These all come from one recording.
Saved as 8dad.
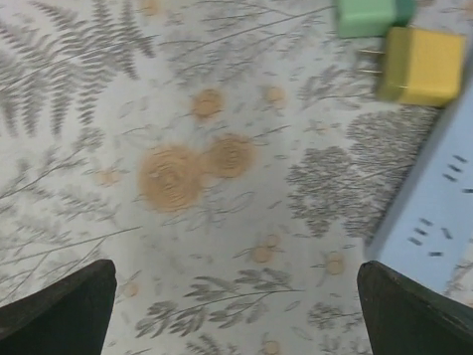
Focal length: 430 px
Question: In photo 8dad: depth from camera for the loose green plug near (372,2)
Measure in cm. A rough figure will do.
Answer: 26cm

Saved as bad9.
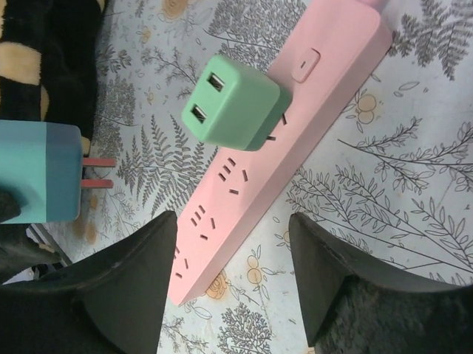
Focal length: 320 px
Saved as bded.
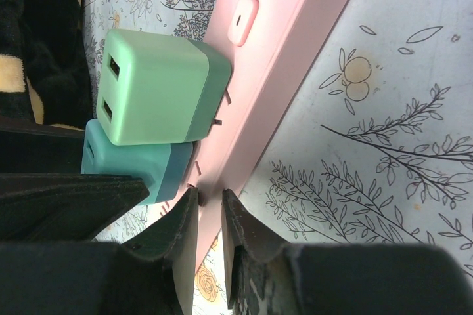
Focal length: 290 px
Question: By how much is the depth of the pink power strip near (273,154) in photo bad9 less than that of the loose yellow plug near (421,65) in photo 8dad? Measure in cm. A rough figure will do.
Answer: 7cm

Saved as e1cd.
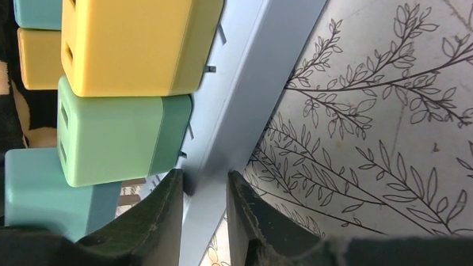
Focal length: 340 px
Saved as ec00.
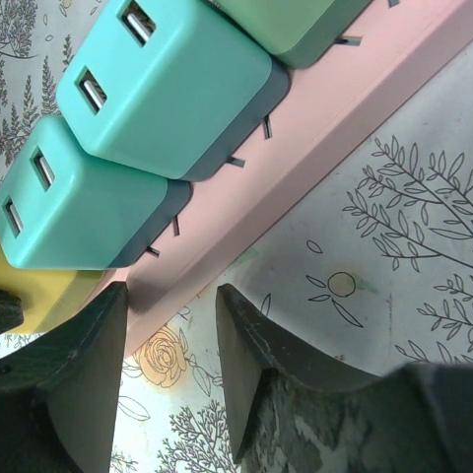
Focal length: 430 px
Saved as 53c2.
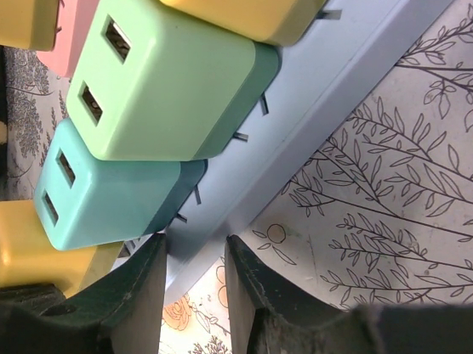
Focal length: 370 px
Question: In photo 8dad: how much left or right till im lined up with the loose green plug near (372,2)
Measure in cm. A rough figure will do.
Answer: 8cm right

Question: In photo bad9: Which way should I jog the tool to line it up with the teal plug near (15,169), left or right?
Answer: Left

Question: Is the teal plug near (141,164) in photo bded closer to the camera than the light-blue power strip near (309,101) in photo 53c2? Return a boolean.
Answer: False

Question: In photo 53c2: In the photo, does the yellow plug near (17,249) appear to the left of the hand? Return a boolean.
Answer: True

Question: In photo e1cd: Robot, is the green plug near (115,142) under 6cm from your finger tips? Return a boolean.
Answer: True

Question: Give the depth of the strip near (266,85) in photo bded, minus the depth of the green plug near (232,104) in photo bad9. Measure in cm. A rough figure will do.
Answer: -4cm

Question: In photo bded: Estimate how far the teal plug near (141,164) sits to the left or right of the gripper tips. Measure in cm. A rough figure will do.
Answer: 3cm left

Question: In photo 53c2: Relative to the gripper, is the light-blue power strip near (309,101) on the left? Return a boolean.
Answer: False

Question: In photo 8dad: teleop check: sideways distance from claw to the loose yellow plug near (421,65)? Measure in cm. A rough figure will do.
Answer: 11cm right

